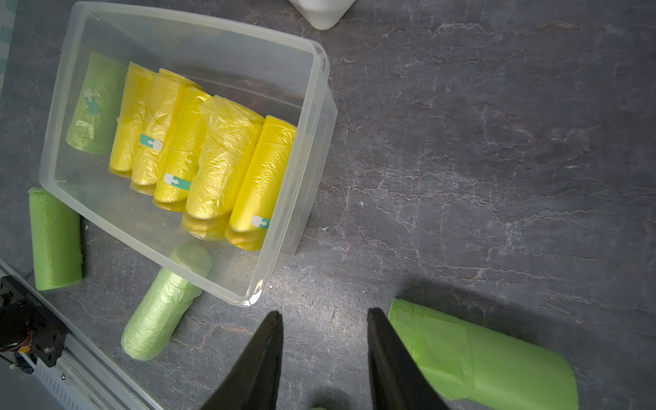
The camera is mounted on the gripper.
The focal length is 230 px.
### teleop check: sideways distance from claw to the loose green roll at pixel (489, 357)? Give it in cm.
It comes to 12.3 cm to the right.

